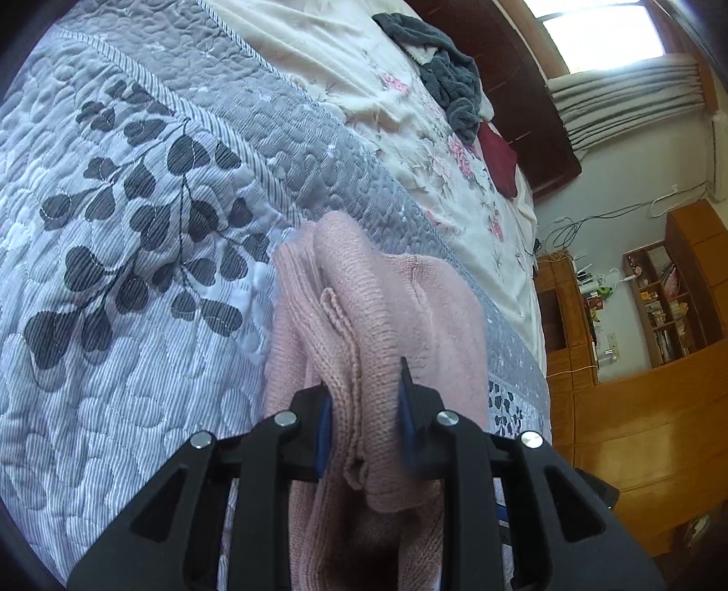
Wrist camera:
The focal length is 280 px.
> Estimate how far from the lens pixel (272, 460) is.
6 cm
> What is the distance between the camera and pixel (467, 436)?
7 cm
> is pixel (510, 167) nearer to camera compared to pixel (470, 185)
No
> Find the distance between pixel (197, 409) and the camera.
12 cm
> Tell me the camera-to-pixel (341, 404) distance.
10 cm
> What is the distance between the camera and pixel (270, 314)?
18 cm
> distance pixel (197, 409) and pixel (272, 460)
9 cm
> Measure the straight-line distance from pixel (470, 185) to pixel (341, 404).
75 cm
